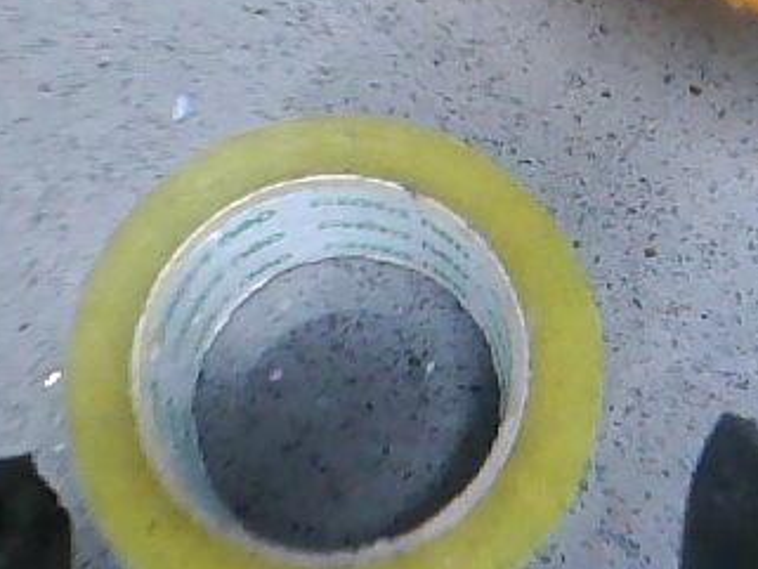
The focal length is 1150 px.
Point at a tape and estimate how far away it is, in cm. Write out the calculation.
Position in the image: (293, 192)
Edge pixels: (69, 381), (600, 381)
Apparent size = 600 − 69 = 531 px
True size ≈ 10.9 cm
Depth = focal length × true size ÷ apparent size = 1150 × 10.9 ÷ 531 = 23.6 cm
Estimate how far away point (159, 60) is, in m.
0.314
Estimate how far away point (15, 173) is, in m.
0.306
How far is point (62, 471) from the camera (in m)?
0.281
